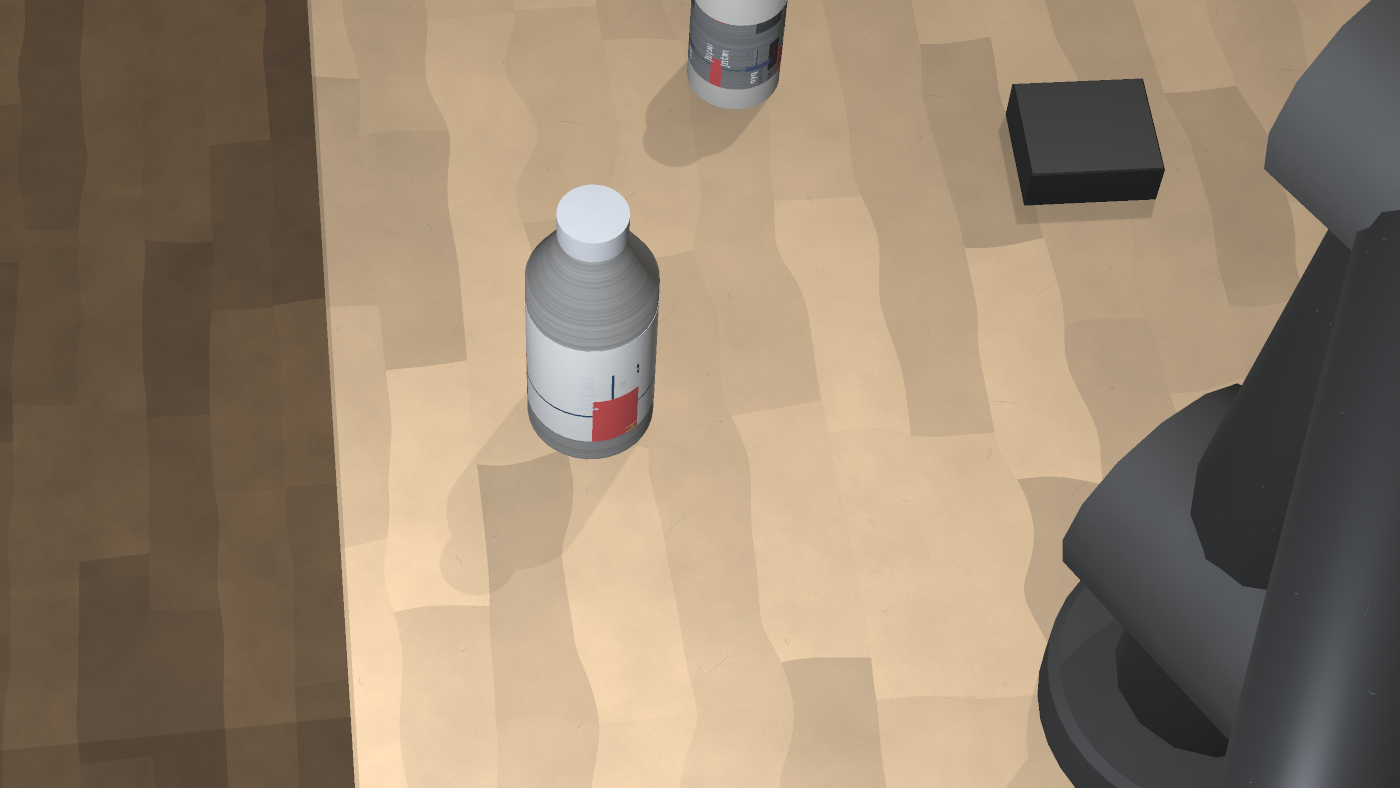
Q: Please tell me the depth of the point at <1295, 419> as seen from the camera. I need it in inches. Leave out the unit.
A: 34.9
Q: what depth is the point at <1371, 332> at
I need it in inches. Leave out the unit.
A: 31.0
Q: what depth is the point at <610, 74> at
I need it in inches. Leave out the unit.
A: 50.1
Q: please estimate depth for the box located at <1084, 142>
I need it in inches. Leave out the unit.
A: 48.4
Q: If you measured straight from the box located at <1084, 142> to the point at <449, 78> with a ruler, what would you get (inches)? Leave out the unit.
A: 12.3
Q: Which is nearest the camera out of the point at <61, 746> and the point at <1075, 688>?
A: point at <1075, 688>
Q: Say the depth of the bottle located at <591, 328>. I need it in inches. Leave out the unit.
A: 41.9
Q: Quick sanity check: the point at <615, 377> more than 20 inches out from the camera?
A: Yes.
